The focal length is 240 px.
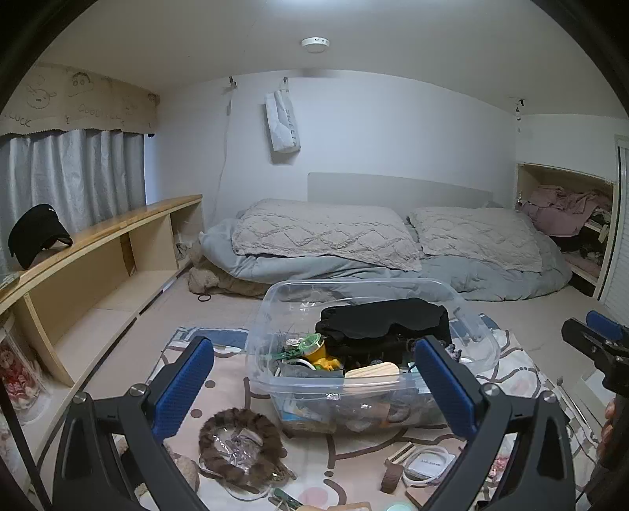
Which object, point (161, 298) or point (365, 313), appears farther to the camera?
point (161, 298)

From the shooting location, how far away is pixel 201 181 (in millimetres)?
1118

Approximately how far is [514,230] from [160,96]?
1.980 metres

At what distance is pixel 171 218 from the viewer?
3.815ft

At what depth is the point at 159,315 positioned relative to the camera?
66.7 centimetres

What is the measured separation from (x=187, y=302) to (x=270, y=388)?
63.4 centimetres

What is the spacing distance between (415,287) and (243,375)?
0.425 meters

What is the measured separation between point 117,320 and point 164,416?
0.776 meters

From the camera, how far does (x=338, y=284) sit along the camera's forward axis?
491 millimetres

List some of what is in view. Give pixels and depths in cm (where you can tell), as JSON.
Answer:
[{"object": "coiled white cable", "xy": [427, 466]}, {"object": "patterned mat", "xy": [236, 377], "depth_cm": 48.3}, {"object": "brown fur scrunchie", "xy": [241, 448], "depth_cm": 31.2}, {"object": "clear plastic bin", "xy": [271, 315]}]

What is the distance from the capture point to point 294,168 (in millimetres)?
1122

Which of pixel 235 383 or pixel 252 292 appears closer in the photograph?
pixel 235 383

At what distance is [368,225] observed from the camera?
2.860 ft

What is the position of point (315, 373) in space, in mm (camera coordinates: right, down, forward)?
(5, 152, 332)

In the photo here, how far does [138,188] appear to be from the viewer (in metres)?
0.964

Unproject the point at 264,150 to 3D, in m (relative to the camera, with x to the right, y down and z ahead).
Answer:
(-0.236, -0.588, 1.079)

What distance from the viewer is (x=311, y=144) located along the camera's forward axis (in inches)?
42.41

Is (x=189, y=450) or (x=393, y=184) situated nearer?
(x=189, y=450)
